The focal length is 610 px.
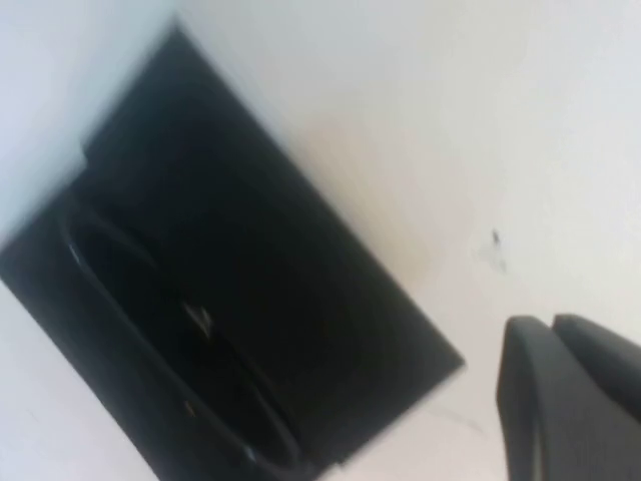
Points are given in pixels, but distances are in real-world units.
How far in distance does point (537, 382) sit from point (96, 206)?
8.80 inches

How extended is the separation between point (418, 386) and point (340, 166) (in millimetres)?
112

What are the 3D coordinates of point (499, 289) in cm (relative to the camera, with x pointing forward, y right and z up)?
(28.1, 8.3, -1.6)

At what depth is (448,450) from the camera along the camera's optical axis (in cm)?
28.2

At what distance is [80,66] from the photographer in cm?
31.4

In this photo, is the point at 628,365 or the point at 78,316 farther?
the point at 78,316

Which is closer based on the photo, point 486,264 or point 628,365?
point 628,365

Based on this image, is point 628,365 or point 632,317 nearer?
point 628,365

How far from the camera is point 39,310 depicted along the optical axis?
27.2 cm

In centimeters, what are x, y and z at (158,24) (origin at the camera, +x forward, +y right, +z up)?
(30.4, -7.9, 11.4)

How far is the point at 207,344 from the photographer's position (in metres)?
0.26

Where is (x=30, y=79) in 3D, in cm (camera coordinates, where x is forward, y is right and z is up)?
(32.1, -15.1, 9.1)

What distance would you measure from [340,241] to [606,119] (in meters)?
0.13

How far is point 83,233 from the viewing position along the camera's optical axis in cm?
27.0

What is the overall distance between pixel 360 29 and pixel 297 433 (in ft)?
0.60

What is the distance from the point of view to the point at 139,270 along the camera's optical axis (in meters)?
0.27

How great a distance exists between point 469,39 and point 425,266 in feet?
0.34

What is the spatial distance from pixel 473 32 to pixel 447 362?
0.481 feet

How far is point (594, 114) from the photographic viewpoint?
0.870 ft

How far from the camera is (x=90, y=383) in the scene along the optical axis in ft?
0.88

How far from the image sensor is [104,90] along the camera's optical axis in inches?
12.28
